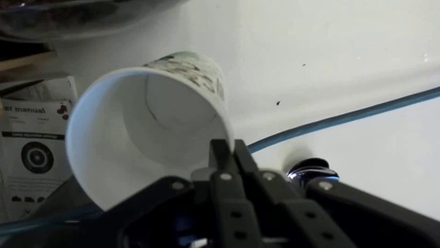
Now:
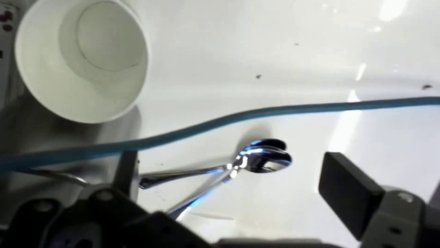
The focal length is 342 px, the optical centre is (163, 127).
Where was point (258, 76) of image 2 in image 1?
[278, 102]
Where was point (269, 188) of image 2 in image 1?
hidden
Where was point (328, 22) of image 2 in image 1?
[329, 35]
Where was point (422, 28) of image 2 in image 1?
[438, 10]
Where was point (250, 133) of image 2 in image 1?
[292, 156]
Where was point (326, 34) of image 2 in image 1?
[332, 46]
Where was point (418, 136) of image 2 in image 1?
out of view
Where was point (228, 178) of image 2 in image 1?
hidden
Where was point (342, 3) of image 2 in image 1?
[336, 14]
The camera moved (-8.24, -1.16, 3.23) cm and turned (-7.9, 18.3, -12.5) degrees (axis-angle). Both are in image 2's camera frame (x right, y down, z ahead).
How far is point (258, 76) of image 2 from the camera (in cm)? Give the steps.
Same point in image 1: (278, 102)
Lens distortion: small
Corrected for the turn = (278, 102) rotated by (7.9, -18.3, 12.5) degrees = (174, 70)
Disparity in x = 174 - 258 = -84 px
Pixels from centre = 174 - 163 = 11 px
Depth = (focal length * move right - pixels from centre * move ahead) / disparity = (342 * (-8.24) - 11 * 3.23) / (-84) = (-2818.08 - 35.53) / (-84) = -2853.61 / (-84) = 34.0 cm
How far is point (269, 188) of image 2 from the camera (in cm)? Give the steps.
Same point in image 1: hidden, so can't triangulate
Depth by eye ≈ 39.2 cm
